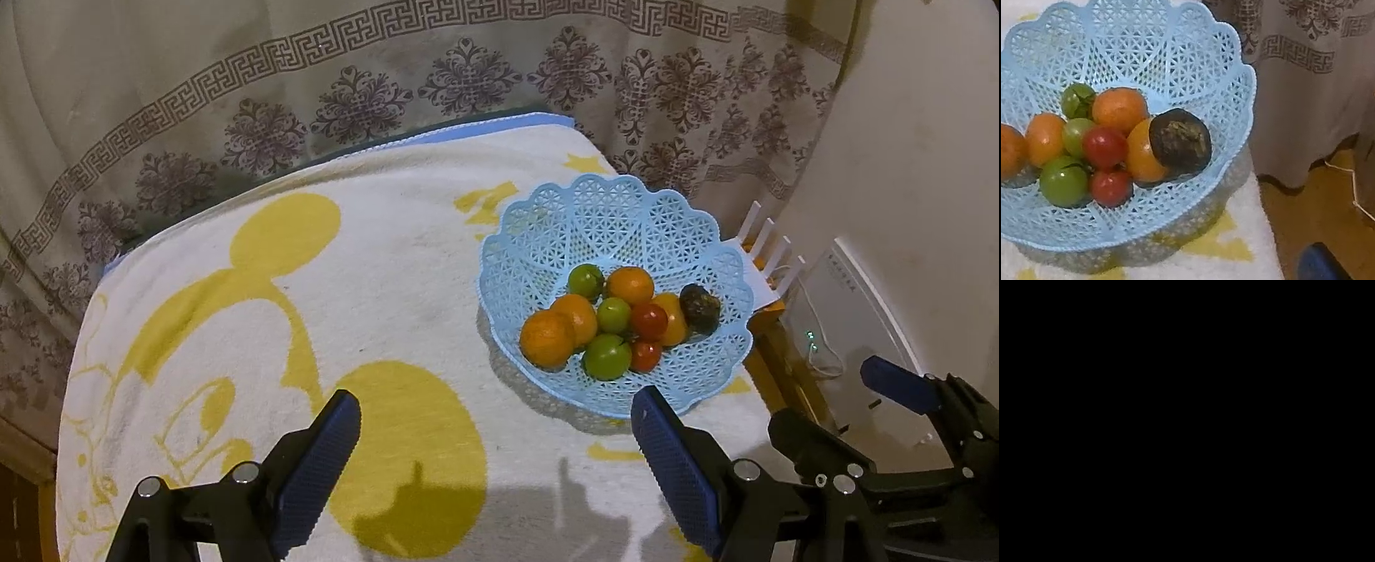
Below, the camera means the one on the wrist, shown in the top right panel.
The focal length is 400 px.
Determine whether the fruits at column 1089, row 147 is narrower than 1 cm.
1) Yes
2) No
Answer: 2
